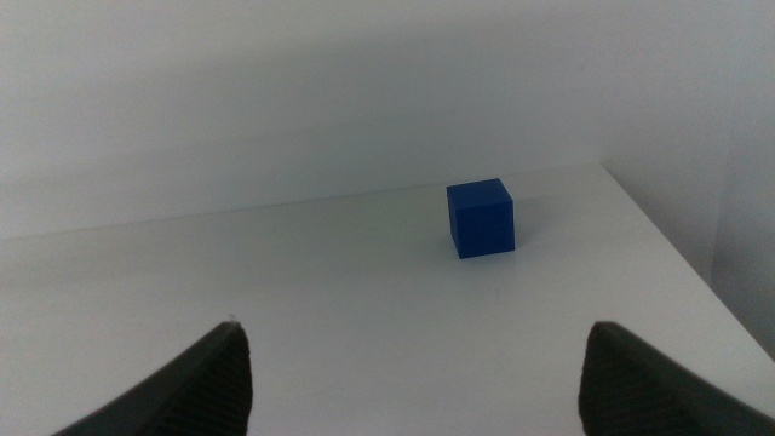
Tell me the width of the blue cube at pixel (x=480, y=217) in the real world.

Approximately 5.3 centimetres

